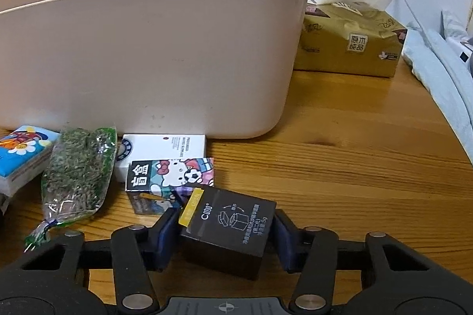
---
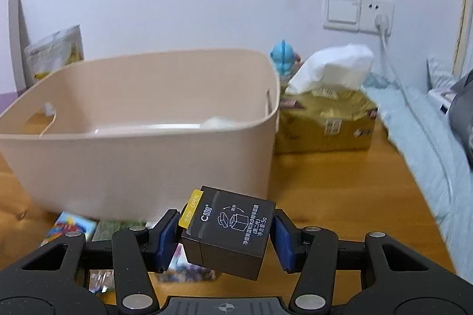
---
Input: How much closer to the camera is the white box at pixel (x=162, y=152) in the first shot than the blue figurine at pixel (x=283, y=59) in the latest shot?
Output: 37 cm
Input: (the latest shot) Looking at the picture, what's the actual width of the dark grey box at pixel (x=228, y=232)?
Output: about 3 cm
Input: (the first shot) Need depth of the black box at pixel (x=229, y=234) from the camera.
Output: about 12 cm
